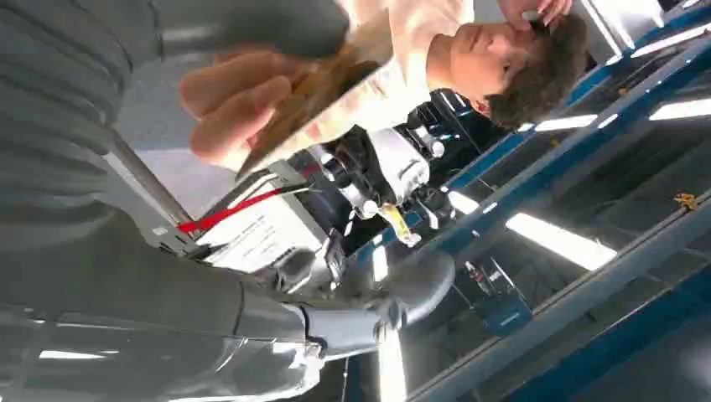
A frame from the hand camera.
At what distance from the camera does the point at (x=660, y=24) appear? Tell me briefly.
Measured from the camera, the point at (x=660, y=24) is 4818mm away.

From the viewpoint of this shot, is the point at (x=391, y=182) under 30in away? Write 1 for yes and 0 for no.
0

